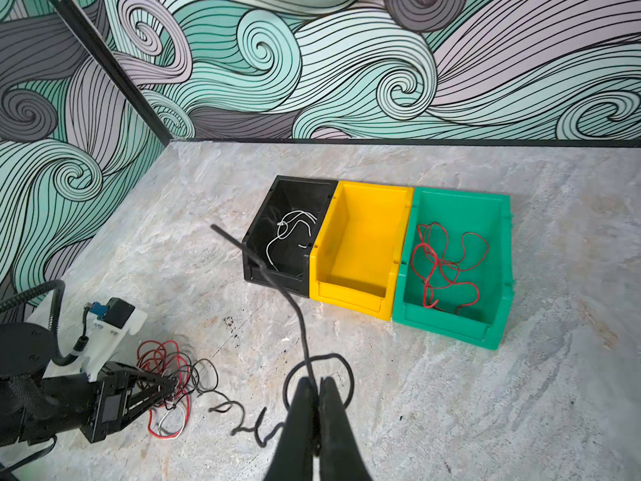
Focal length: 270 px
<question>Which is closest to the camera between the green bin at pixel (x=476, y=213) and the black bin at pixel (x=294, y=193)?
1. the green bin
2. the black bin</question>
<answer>1</answer>
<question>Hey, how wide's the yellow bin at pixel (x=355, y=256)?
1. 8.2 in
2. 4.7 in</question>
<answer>2</answer>
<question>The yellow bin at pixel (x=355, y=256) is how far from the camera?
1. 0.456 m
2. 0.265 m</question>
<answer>1</answer>
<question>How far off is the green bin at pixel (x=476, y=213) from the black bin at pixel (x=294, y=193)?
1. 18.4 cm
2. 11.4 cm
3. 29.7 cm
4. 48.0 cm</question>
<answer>3</answer>
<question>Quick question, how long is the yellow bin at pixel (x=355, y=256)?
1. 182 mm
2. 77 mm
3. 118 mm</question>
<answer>1</answer>
